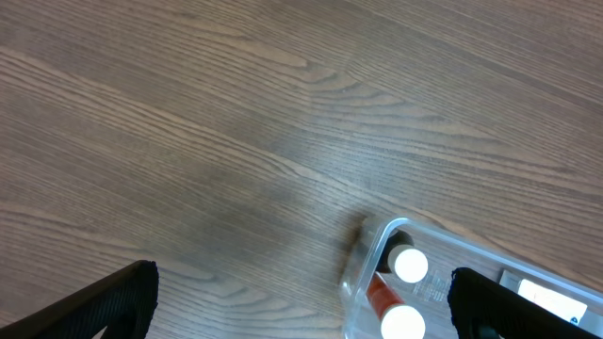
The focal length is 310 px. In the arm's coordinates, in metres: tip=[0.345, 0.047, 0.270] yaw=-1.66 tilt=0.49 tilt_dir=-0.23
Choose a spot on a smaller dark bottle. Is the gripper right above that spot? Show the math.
Smaller dark bottle: pixel (402, 260)
Where the gripper would land: (284, 205)
Offset right in the picture ≈ 0.100 m
Offset up in the picture ≈ -0.037 m
Picture right, in the arm's axes = (cos(yaw), sin(yaw)) = (cos(-1.66), sin(-1.66)) = (-0.089, -0.996)
Picture up, in the arm's axes = (-sin(yaw), cos(yaw)) = (0.996, -0.089)
Move = offset right * picture right + offset up * picture up = 0.100 * (-0.089, -0.996) + (-0.037) * (0.996, -0.089) = (-0.046, -0.096) m
New position = tip + move = (0.345, 0.047) + (-0.046, -0.096) = (0.299, -0.049) m
Length of the move = sqrt((-0.046)^2 + (-0.096)^2) = 0.106 m
Lined up (within 0.02 m)? 0.106 >= 0.02, so no
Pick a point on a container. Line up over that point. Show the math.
Container: pixel (450, 252)
Where the gripper would land: (284, 205)
Offset right in the picture ≈ 0.209 m
Offset up in the picture ≈ -0.059 m
Picture right, in the arm's axes = (cos(yaw), sin(yaw)) = (cos(-1.66), sin(-1.66)) = (-0.089, -0.996)
Picture up, in the arm's axes = (-sin(yaw), cos(yaw)) = (0.996, -0.089)
Move = offset right * picture right + offset up * picture up = 0.209 * (-0.089, -0.996) + (-0.059) * (0.996, -0.089) = (-0.077, -0.203) m
New position = tip + move = (0.345, 0.047) + (-0.077, -0.203) = (0.268, -0.156) m
Length of the move = sqrt((-0.077)^2 + (-0.203)^2) = 0.217 m
Already lined up (within 0.02 m)? 0.217 >= 0.02, so no
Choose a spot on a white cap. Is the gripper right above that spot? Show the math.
White cap: pixel (402, 323)
Where the gripper would land: (284, 205)
Offset right in the picture ≈ 0.091 m
Offset up in the picture ≈ -0.080 m
Picture right, in the arm's axes = (cos(yaw), sin(yaw)) = (cos(-1.66), sin(-1.66)) = (-0.089, -0.996)
Picture up, in the arm's axes = (-sin(yaw), cos(yaw)) = (0.996, -0.089)
Move = offset right * picture right + offset up * picture up = 0.091 * (-0.089, -0.996) + (-0.080) * (0.996, -0.089) = (-0.088, -0.084) m
New position = tip + move = (0.345, 0.047) + (-0.088, -0.084) = (0.257, -0.037) m
Length of the move = sqrt((-0.088)^2 + (-0.084)^2) = 0.122 m
Lined up (within 0.02 m)? 0.122 >= 0.02, so no
